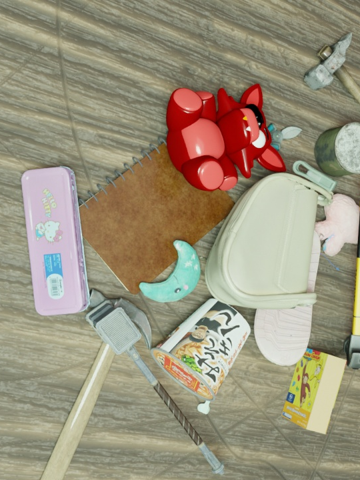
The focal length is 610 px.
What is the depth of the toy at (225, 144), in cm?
95.4
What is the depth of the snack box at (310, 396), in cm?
105.2
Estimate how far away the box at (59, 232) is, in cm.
88.5
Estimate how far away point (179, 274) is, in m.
0.950
